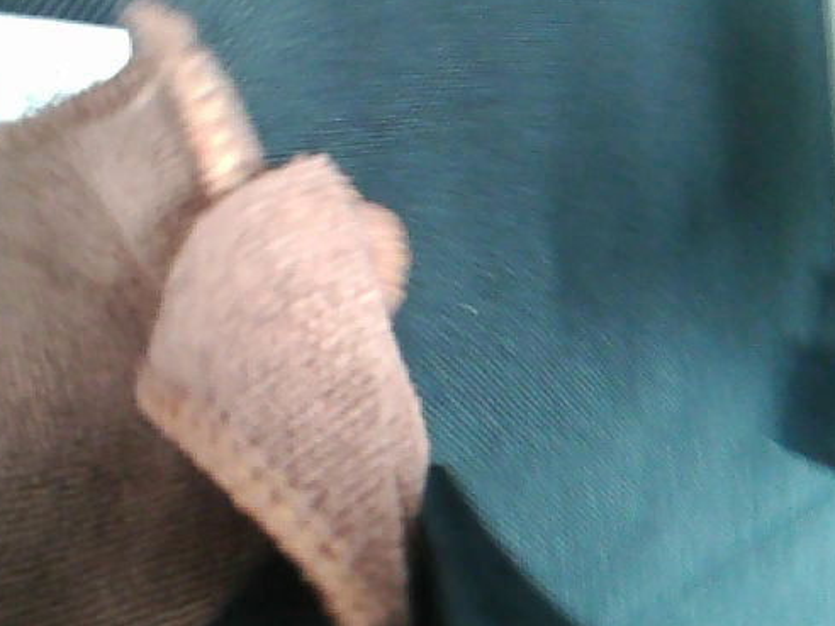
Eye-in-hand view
The sideways and vertical offset from the gripper's axis to the towel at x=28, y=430 is 5.7 centimetres left and 0.5 centimetres up.
Aligning the fingers with the white tag, as seen in the wrist camera, takes a vertical move of 6.0 centimetres up.
Taken left-right from the claw, the white tag is located 5.8 centimetres left.
The white tag lies ahead of the gripper tips, along the gripper axis, by 5.2 centimetres.
The towel has a depth from the camera of 13.8 centimetres.
